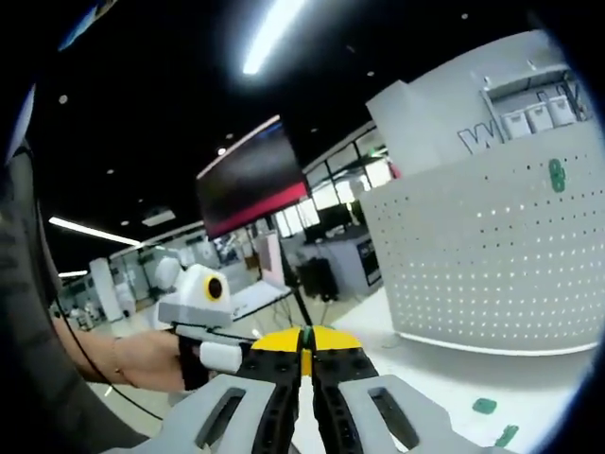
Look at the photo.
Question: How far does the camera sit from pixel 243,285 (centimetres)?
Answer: Around 436.7 centimetres.

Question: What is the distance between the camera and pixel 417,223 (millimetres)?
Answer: Around 322 millimetres.

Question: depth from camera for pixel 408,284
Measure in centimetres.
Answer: Around 37.4 centimetres.

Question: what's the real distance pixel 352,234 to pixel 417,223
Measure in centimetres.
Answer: Around 253.7 centimetres.

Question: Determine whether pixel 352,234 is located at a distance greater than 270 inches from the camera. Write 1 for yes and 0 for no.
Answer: 0

